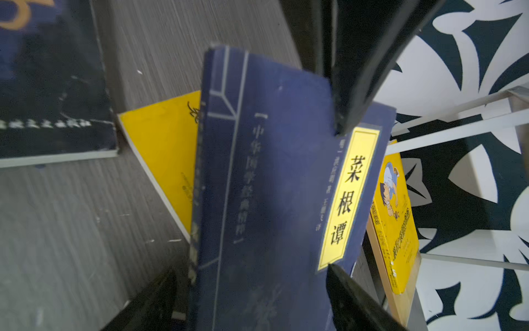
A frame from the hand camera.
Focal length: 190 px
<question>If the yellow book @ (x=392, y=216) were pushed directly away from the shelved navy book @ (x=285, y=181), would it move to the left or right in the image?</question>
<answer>Right</answer>
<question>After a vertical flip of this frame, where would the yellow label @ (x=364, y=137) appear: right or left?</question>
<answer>Right</answer>
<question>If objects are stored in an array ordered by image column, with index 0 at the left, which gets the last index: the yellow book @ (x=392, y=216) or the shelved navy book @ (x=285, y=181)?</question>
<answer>The yellow book</answer>
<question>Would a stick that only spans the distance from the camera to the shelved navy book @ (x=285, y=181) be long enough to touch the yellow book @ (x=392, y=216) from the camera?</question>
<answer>No</answer>
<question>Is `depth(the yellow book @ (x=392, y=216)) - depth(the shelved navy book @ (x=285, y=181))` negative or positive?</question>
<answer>Positive</answer>
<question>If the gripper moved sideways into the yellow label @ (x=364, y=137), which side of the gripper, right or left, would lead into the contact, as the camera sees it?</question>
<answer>Right</answer>
